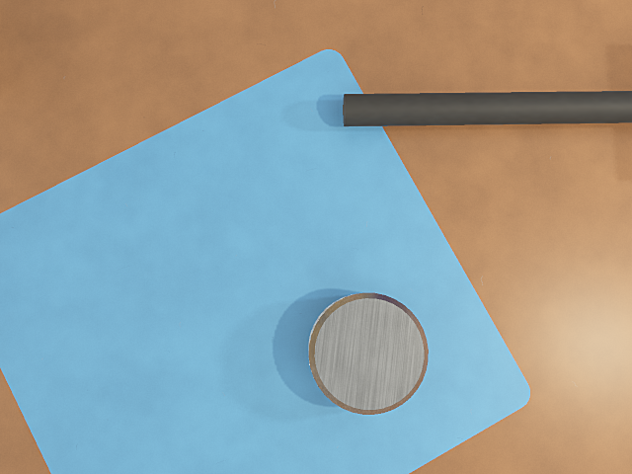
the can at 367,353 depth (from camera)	15.9 in.
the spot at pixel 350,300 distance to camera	16.1 in.
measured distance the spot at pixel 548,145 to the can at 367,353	8.8 in.
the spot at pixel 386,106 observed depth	17.1 in.
